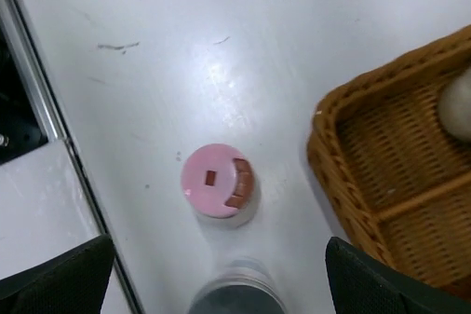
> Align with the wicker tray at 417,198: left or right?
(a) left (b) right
b
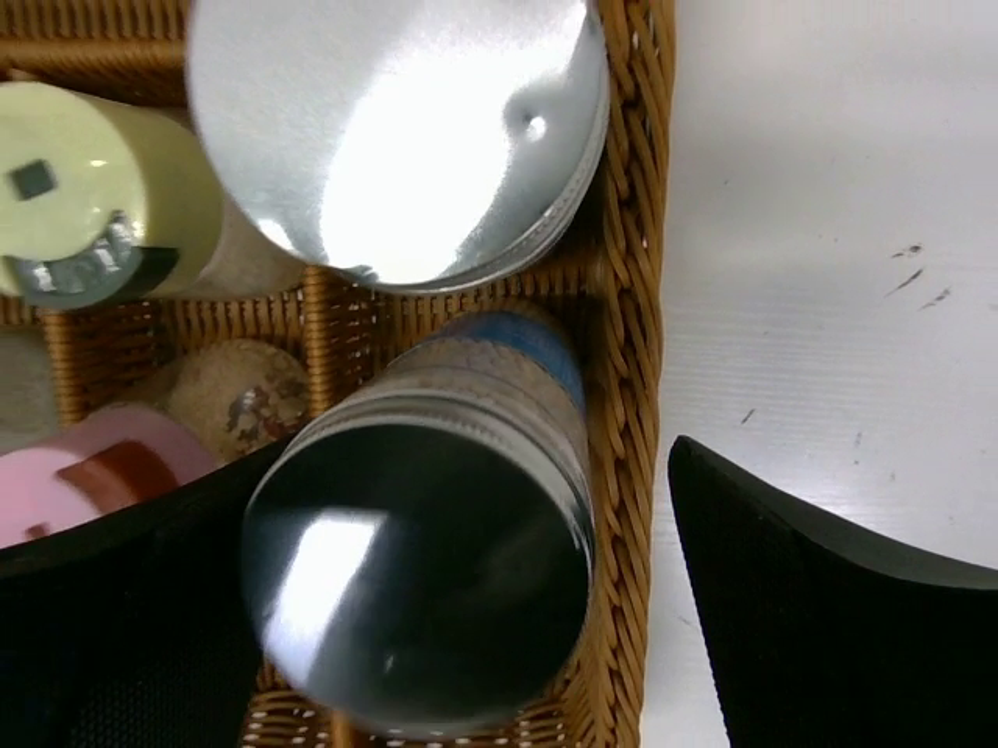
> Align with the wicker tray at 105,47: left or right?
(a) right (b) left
b
